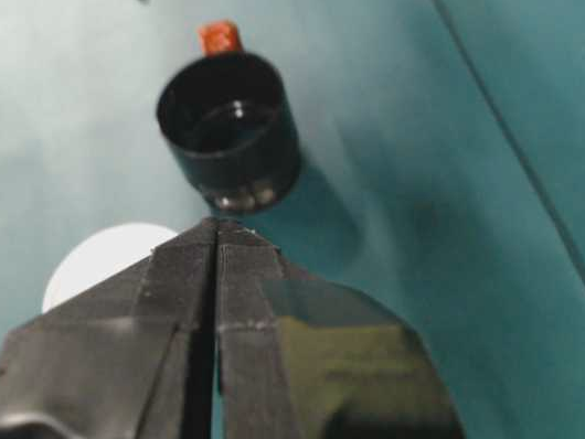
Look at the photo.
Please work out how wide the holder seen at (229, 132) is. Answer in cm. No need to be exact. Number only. 7
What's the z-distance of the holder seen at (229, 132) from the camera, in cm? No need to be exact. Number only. 42
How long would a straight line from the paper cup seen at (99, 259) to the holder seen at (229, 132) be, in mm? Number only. 129
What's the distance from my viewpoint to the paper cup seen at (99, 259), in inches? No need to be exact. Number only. 13
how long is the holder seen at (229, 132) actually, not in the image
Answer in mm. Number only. 93
